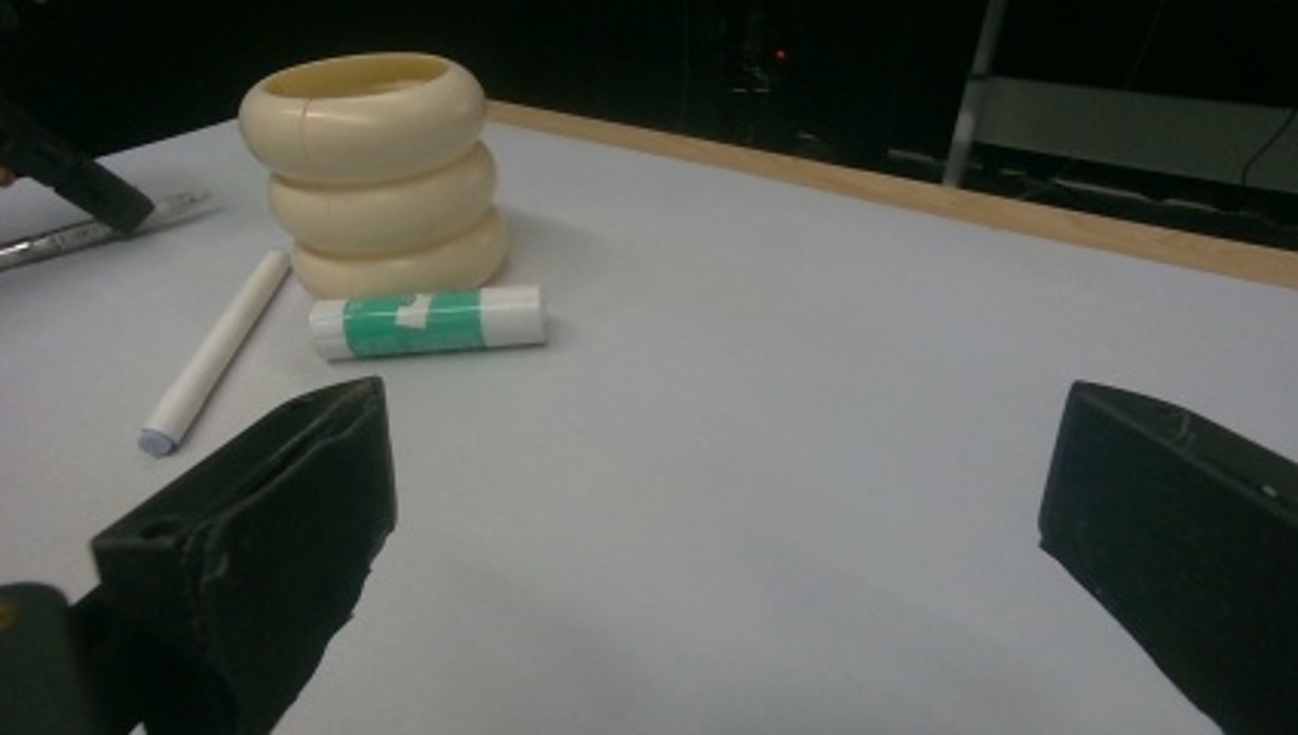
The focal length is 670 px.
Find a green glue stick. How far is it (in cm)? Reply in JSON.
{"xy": [494, 316], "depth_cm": 27.8}
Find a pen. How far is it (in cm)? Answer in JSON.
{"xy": [93, 234], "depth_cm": 38.3}
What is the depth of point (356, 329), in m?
0.28
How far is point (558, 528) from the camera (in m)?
0.21
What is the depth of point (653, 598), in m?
0.19
